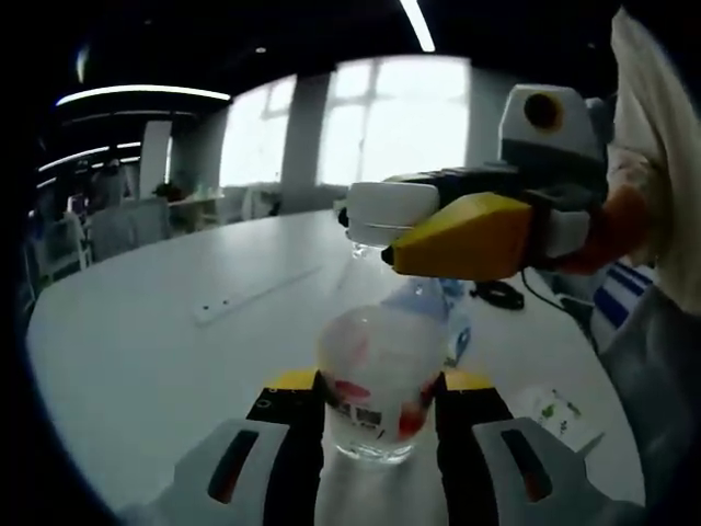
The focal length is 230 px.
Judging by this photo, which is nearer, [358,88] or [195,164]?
[358,88]

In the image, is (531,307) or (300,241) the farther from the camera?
(300,241)

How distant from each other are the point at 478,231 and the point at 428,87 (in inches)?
110.96

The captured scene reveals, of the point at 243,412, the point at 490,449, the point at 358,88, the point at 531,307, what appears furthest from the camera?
the point at 358,88

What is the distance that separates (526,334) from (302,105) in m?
3.453

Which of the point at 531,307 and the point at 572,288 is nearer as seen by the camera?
the point at 531,307

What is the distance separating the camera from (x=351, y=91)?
2.253m

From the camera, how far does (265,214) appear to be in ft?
8.817

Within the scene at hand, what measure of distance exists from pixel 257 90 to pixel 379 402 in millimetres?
4450

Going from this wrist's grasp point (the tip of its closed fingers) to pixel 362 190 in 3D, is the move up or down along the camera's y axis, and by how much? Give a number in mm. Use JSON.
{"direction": "up", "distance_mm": 77}

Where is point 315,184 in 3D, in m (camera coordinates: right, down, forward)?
(-0.728, -1.096, 2.774)

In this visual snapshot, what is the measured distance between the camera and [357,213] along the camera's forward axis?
2.89 inches

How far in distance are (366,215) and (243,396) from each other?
199 mm

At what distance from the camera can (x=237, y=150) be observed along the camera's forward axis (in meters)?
3.110

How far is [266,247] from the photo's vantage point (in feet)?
1.939

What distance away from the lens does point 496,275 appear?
7.1 cm

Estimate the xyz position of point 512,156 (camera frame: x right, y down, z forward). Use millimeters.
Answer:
(97, -79, 127)

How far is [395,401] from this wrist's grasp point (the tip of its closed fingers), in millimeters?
43

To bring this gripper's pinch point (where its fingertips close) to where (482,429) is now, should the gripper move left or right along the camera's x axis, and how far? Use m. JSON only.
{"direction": "right", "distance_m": 0.038}

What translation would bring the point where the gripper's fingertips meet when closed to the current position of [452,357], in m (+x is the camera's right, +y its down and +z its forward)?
(0.093, 0.048, 0.114)

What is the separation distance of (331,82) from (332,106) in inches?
15.88

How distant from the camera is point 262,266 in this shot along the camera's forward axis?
17.90 inches

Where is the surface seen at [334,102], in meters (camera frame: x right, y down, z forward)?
(-0.487, -2.133, 2.366)

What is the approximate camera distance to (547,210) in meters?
0.069

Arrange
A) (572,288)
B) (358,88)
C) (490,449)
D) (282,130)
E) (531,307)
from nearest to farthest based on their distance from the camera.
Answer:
(490,449), (531,307), (572,288), (358,88), (282,130)

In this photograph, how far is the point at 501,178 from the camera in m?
0.118

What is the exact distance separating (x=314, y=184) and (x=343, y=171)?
434 millimetres
